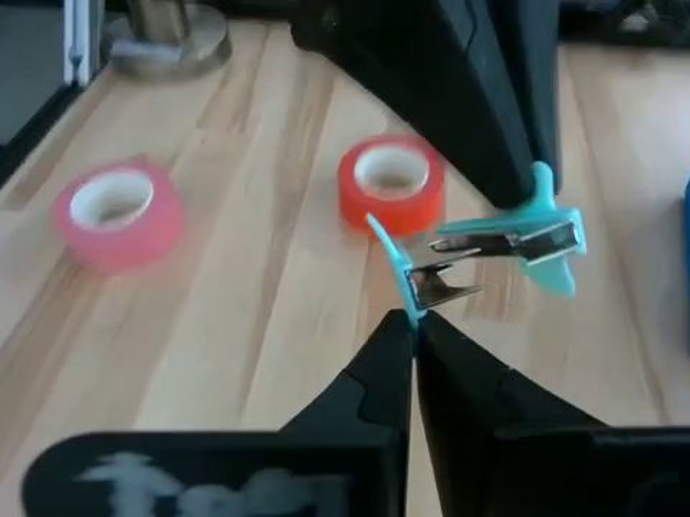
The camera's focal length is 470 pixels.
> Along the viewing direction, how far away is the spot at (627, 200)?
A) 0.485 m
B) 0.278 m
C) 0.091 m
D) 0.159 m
B
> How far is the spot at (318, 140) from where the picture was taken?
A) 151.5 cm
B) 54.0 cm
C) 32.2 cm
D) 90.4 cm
C
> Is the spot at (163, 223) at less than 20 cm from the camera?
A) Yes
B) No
B
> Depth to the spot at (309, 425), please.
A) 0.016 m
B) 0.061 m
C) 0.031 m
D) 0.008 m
B
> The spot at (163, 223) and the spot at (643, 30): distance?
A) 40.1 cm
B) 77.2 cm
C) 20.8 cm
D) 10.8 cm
A
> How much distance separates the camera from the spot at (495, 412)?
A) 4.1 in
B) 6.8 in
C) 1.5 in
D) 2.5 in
D
